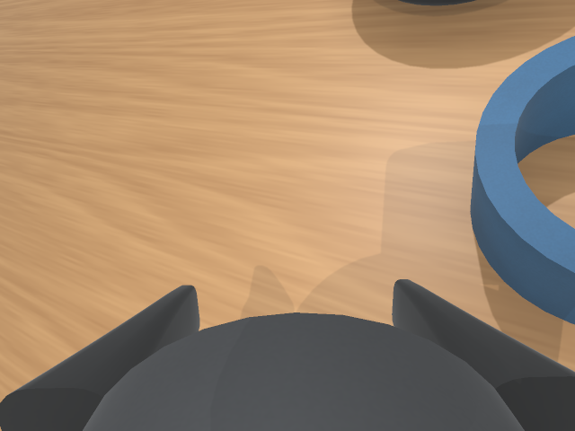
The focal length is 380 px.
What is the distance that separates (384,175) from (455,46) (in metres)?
0.090

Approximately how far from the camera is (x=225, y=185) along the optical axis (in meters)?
0.235

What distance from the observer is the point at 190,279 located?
21.5 centimetres

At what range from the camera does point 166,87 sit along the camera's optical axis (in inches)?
11.87

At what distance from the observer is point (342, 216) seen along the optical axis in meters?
0.197

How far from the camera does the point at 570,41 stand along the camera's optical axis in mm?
139

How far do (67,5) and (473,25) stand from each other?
1.452ft

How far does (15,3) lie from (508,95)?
0.622 meters

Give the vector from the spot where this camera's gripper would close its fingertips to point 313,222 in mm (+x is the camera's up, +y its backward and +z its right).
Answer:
(27, -71, 11)

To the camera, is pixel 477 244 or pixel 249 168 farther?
pixel 249 168

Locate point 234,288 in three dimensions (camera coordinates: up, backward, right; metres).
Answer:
(-0.039, -0.202, -0.028)

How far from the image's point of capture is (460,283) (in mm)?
163

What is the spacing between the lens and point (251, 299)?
0.642ft

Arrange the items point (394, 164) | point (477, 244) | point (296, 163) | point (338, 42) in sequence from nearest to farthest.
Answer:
point (477, 244) → point (394, 164) → point (296, 163) → point (338, 42)

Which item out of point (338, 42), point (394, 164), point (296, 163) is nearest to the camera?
point (394, 164)

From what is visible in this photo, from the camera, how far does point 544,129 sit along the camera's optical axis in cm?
16.4

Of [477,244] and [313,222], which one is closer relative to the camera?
[477,244]

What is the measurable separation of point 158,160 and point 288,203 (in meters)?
0.111

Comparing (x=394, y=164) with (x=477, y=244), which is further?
(x=394, y=164)

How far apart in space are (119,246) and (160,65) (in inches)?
6.38

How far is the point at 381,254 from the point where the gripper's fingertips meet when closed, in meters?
0.066

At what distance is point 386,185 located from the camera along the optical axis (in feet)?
0.640

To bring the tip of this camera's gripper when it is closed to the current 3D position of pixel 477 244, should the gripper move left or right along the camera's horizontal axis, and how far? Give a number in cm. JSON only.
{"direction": "right", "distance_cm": 8.0}

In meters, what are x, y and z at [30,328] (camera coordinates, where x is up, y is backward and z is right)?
(-0.072, -0.244, -0.164)

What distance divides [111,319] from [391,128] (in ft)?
0.631

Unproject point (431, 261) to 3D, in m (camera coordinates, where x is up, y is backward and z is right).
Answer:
(-0.021, -0.171, 0.064)
